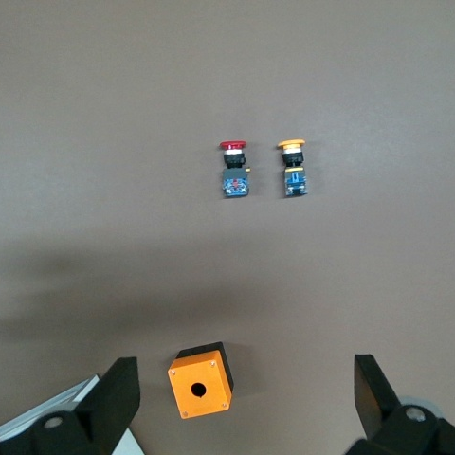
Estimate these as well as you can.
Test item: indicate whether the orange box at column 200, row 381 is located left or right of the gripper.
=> left
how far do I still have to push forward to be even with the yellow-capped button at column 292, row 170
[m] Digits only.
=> 0.356
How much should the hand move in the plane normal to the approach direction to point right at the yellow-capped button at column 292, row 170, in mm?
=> right by 44, up by 100
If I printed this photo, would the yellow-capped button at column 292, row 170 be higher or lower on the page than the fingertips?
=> higher
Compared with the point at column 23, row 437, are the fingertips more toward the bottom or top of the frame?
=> top
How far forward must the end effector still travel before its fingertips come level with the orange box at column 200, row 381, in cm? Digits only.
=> 33.3
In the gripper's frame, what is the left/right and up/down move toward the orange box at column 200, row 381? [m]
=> left by 0.085, down by 0.195
